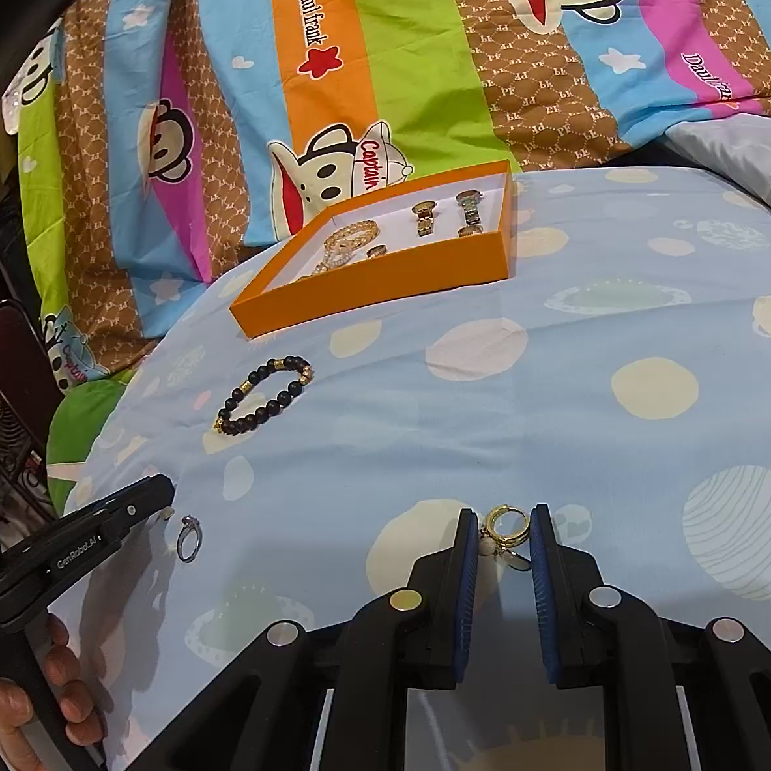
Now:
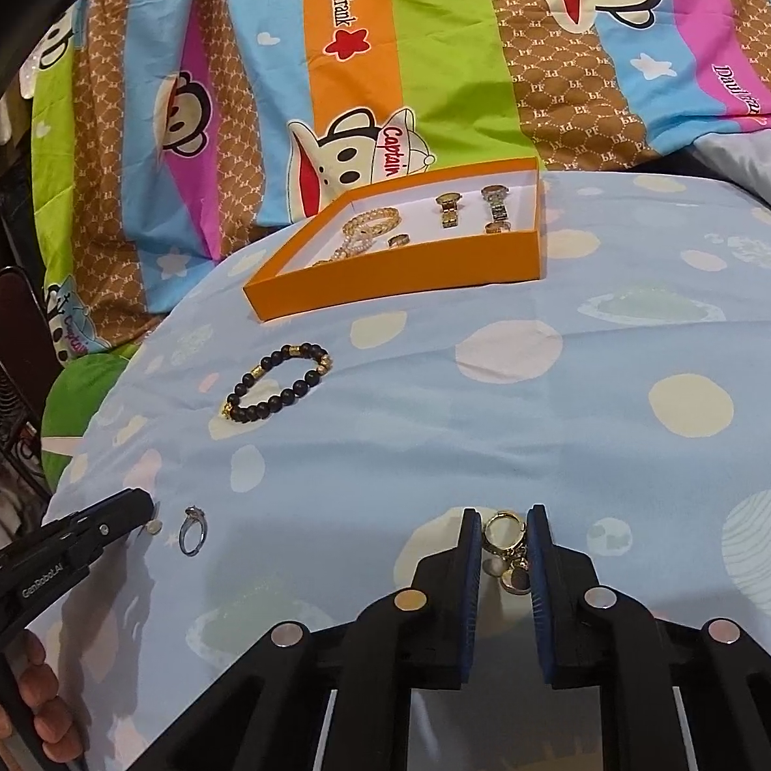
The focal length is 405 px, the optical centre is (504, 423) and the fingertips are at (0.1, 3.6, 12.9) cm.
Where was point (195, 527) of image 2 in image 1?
[191, 535]
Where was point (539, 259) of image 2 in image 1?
[507, 259]
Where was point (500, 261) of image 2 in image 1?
[468, 263]
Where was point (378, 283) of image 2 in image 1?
[356, 293]
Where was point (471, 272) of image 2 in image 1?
[442, 277]
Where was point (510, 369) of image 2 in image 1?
[476, 367]
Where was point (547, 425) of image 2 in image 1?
[510, 418]
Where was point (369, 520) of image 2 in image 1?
[346, 517]
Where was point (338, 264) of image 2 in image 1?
[318, 278]
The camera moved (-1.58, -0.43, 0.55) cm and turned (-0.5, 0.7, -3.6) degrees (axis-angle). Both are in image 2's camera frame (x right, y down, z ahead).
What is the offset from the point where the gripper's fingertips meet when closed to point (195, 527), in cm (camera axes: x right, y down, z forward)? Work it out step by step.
Same point in image 1: (191, 535)
Lens distortion: too large to triangulate
Depth ≈ 14.8 cm
Right of the camera ≈ -14.9 cm
Down from the camera ≈ 5.0 cm
Offset = (right, down, depth) − fingertips = (-14.9, 5.0, 14.8) − (0.1, 3.6, 12.9) = (-15.0, 1.4, 1.9) cm
Between the fingers? no
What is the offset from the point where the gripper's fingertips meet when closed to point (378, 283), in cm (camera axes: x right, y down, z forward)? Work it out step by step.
Same point in image 1: (356, 293)
Lens distortion: too large to triangulate
Depth ≈ 22.9 cm
Right of the camera ≈ -7.7 cm
Down from the camera ≈ -8.6 cm
Offset = (right, down, depth) − fingertips = (-7.7, -8.6, 22.9) − (0.1, 3.6, 12.9) = (-7.8, -12.2, 10.0) cm
Between the fingers? no
